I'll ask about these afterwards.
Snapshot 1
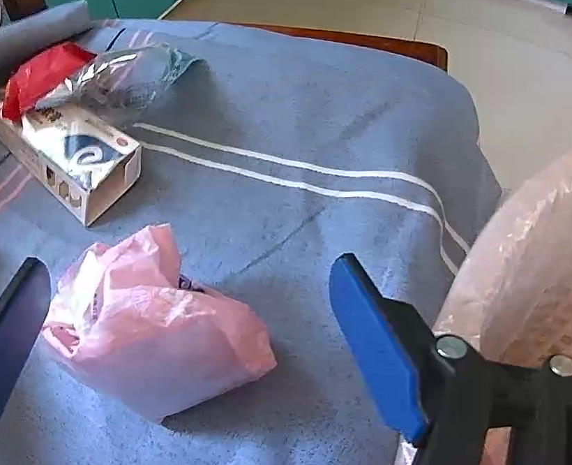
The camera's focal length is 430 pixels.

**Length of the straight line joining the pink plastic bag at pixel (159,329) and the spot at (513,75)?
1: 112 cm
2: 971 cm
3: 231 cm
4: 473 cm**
1

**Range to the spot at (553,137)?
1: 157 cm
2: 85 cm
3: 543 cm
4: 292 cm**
2

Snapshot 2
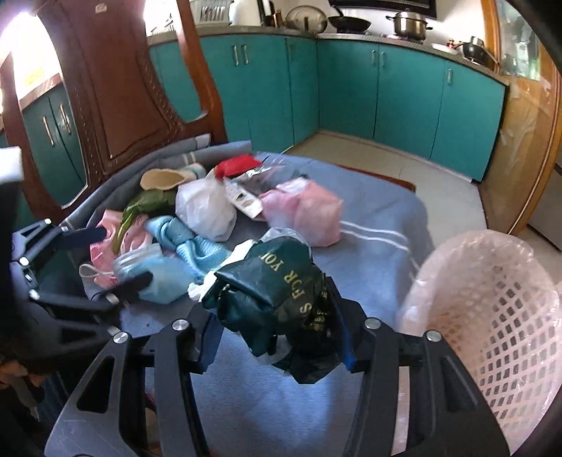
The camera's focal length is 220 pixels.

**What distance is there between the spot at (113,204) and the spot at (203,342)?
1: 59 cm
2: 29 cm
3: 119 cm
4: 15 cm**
2

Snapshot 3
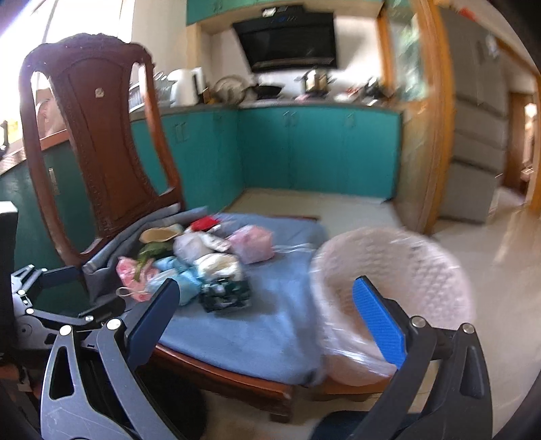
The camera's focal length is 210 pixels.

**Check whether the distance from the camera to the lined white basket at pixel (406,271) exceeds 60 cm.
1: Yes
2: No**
2

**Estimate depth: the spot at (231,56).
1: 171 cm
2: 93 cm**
1

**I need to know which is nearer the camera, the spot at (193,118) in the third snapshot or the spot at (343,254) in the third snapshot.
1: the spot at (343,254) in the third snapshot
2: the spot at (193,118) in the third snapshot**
1

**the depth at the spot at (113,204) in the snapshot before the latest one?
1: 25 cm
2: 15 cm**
1

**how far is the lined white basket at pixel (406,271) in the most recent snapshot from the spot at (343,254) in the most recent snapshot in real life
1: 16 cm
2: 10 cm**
1

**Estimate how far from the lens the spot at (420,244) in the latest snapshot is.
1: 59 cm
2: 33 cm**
2

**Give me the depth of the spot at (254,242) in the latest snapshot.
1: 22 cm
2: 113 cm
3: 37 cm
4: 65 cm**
3

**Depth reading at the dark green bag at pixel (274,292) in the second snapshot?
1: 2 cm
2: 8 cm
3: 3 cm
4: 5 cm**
2

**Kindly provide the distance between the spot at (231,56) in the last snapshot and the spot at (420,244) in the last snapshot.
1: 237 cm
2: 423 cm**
1

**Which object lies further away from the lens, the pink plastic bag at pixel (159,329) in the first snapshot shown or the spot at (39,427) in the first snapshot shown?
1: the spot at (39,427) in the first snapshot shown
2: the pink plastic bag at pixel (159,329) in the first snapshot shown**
1

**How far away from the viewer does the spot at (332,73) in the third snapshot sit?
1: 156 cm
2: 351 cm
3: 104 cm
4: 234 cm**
1

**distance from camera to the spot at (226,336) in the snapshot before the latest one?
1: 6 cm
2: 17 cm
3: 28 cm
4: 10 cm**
2

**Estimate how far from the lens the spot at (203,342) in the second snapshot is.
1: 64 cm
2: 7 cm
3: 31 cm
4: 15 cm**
2

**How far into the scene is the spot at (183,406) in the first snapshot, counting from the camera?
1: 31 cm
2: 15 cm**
2

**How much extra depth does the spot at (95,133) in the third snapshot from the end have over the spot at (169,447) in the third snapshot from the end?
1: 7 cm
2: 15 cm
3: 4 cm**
1

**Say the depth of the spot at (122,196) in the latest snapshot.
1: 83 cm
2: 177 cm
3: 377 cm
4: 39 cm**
4

